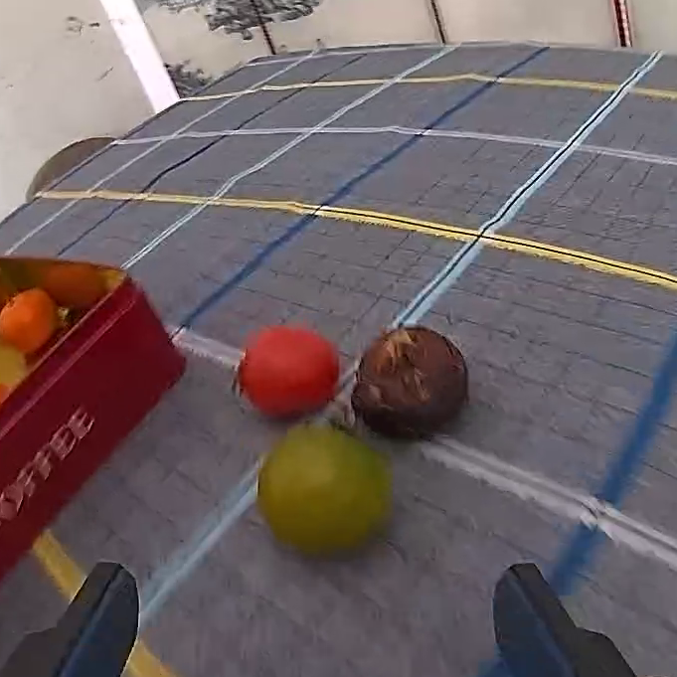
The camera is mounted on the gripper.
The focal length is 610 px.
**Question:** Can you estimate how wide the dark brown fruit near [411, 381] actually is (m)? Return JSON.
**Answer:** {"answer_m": 0.036}

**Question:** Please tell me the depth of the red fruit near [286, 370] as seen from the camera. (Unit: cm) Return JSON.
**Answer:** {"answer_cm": 20.4}

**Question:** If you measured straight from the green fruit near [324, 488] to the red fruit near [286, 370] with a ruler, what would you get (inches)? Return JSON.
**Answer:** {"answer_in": 2.4}

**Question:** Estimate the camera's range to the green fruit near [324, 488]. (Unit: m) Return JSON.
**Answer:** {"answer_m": 0.155}

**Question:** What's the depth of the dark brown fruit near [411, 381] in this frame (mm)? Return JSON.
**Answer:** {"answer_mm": 184}

